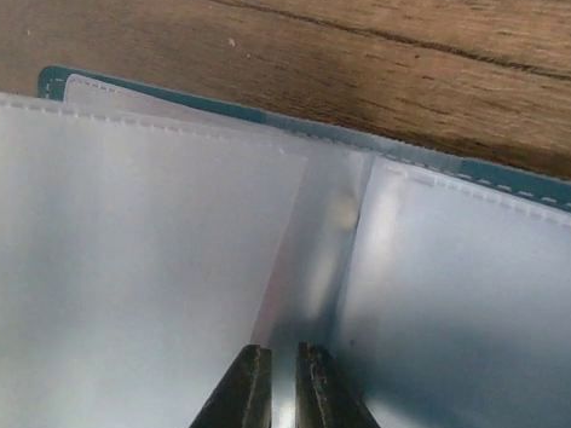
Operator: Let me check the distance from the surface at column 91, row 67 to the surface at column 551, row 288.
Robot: 6.2 inches.
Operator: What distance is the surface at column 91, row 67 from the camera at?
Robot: 6.5 inches.
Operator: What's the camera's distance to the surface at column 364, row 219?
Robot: 3.5 inches.
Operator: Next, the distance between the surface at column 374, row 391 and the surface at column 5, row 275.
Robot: 2.8 inches.
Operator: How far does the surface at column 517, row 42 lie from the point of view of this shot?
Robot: 2.9 inches.
